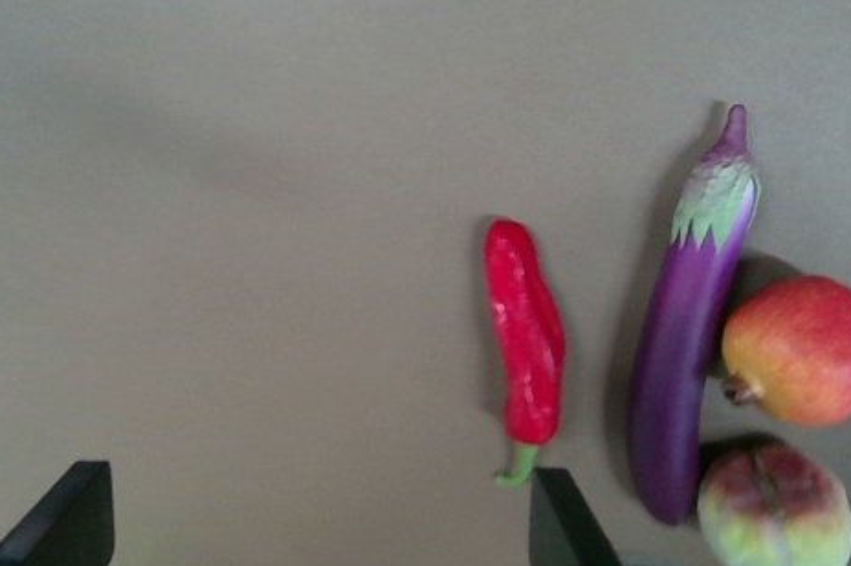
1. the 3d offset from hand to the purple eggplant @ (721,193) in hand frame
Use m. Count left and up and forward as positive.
-0.196, +0.068, +0.213
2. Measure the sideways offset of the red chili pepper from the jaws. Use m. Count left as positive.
-0.103
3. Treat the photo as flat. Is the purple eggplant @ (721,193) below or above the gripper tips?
Above.
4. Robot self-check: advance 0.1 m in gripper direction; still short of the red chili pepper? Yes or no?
Yes.
